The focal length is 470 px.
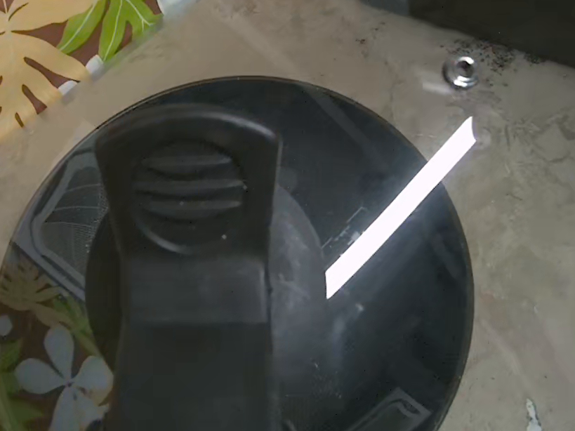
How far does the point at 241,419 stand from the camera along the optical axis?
0.081 metres

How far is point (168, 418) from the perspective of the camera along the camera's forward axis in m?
0.079

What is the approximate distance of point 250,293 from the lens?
9.4 cm

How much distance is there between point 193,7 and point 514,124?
0.395 meters

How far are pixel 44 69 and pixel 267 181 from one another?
21.68 inches

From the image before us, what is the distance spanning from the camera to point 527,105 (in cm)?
47.3

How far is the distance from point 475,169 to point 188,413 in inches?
15.91

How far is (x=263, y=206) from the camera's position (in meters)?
0.091

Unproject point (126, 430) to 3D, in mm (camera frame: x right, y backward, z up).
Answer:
(-27, -77, -33)

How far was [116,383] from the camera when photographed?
0.082 meters

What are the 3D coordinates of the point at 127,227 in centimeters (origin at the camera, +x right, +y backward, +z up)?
(-3.2, -8.8, -0.2)

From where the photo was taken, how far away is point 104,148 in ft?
0.265

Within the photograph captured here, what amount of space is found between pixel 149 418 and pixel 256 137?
0.160ft

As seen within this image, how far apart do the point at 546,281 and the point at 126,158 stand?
373mm

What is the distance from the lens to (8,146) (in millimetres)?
509

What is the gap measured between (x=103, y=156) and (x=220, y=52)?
1.647 ft

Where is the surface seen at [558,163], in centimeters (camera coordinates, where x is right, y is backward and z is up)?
(21.4, -43.8, 4.2)

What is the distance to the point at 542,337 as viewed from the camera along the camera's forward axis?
36.6 cm
